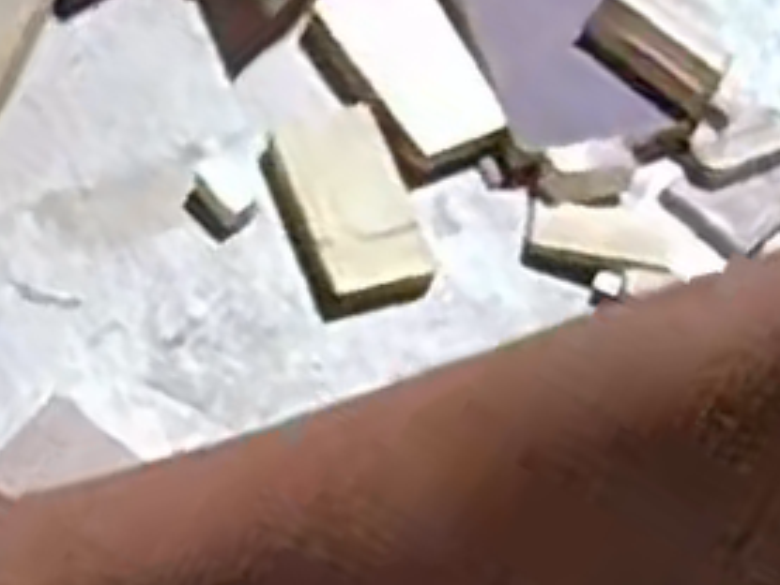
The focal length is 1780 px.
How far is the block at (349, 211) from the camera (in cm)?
79.8
